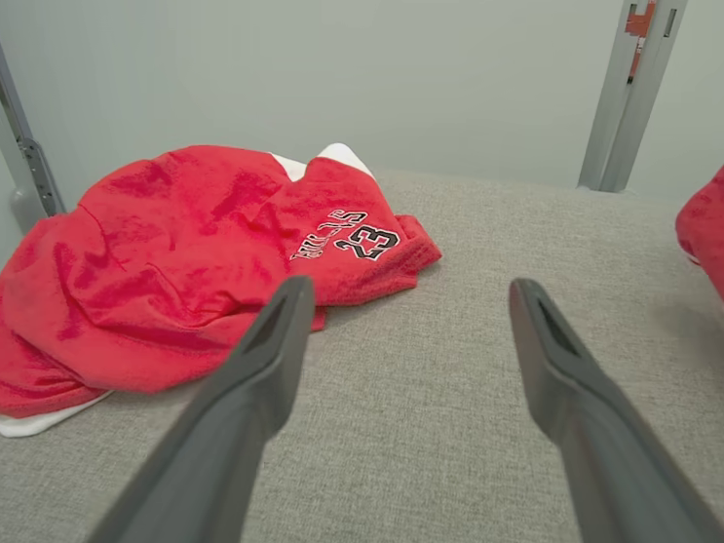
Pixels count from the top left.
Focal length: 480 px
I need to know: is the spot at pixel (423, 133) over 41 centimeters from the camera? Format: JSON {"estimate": true}
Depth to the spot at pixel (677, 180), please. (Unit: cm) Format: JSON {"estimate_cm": 68.2}
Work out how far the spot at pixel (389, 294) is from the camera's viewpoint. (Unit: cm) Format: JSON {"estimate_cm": 27.8}
